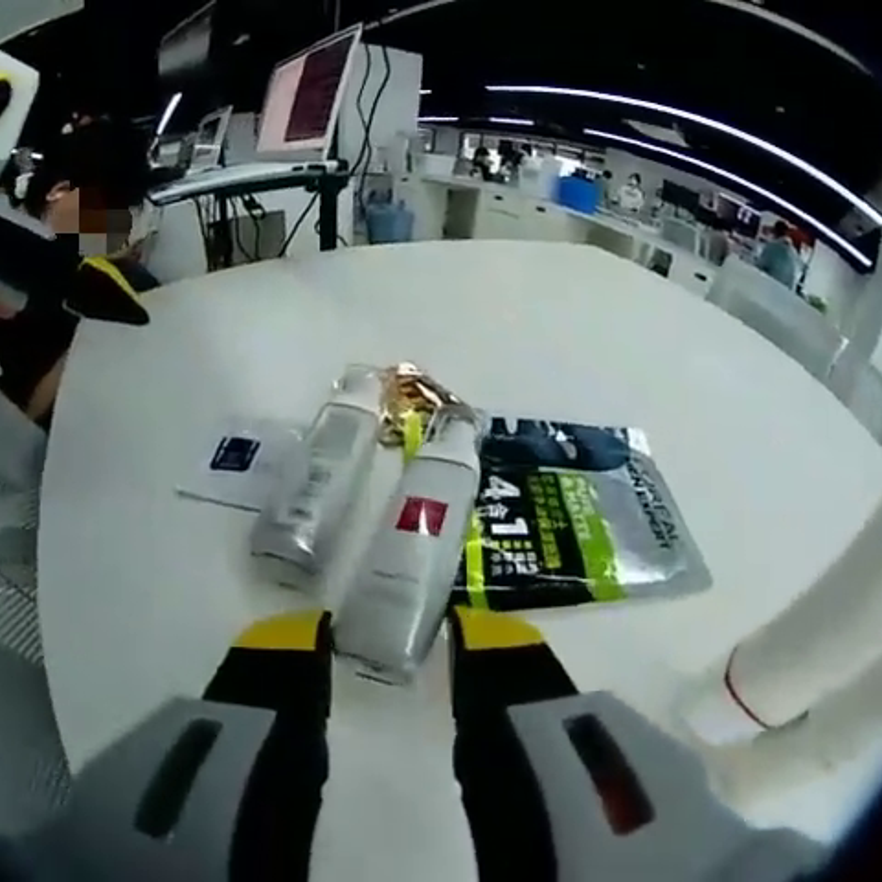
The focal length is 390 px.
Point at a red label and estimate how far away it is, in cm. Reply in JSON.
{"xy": [423, 515], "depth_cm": 13.0}
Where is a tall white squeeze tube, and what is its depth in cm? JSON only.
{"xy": [390, 614], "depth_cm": 10.1}
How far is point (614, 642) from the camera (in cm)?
12.1
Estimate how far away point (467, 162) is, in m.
3.235
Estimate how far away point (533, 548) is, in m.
0.152
